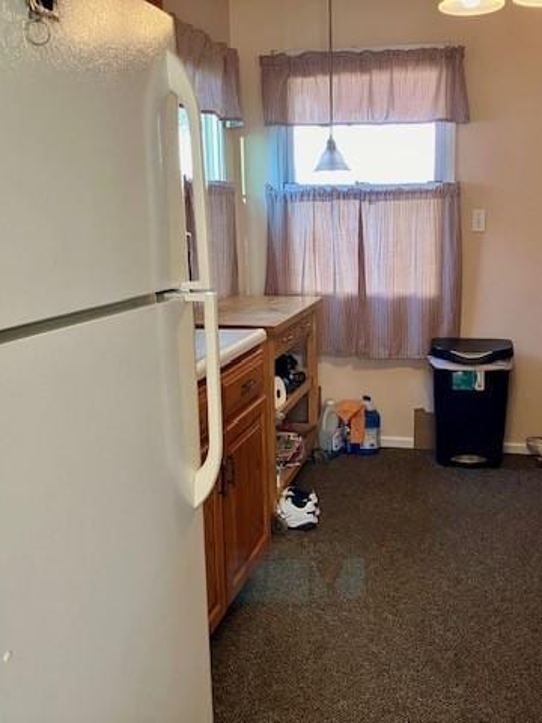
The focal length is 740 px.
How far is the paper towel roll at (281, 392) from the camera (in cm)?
330.7
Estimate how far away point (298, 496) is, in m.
3.26
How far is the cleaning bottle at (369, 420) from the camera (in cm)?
411.7
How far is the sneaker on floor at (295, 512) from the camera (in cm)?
313.1
